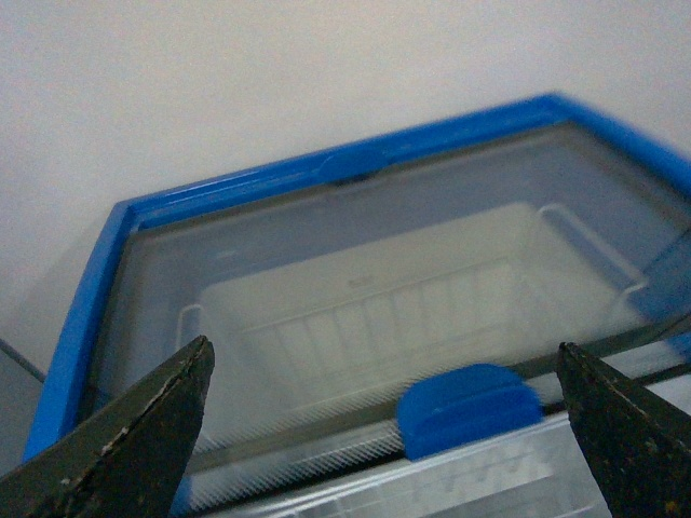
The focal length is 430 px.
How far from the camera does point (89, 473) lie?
0.060 m

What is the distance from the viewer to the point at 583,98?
49.8 centimetres

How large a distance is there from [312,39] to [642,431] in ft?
1.329

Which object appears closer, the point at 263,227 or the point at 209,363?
the point at 209,363

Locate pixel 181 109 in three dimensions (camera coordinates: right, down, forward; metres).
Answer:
(-0.155, -0.149, 0.409)

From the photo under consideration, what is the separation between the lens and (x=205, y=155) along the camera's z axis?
0.444 meters

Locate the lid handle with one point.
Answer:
[469, 409]

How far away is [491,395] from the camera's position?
22.4cm

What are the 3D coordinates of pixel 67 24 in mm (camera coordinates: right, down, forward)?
(-226, -196, 348)

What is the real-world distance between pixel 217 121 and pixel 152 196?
0.107m

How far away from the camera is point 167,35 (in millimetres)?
366

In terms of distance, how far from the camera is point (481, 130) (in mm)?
468

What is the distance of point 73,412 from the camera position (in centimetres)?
27.1

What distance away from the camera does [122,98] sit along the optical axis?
39.1cm

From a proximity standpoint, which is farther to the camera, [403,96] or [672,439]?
[403,96]

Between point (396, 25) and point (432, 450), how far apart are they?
36.8 cm

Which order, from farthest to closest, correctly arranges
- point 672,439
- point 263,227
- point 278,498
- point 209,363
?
point 263,227 > point 278,498 > point 209,363 > point 672,439

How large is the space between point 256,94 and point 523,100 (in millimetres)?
294
